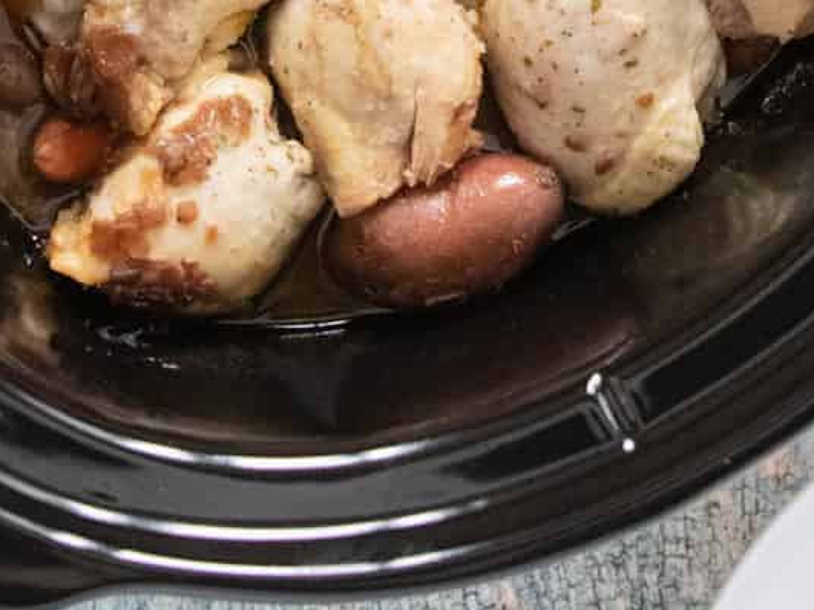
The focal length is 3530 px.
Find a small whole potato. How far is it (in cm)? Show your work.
Location: (449, 233)
Edges: (336, 276), (564, 192)
Size in the image = √((564 − 336)² + (276 − 192)²) = 243 px
Actual size ≈ 5.1 cm
Depth = focal length × actual size / size in the image = 3530 × 5.1 / 243 = 74.1 cm
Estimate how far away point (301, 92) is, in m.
0.755
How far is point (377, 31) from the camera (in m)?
0.742
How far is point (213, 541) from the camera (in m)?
0.693
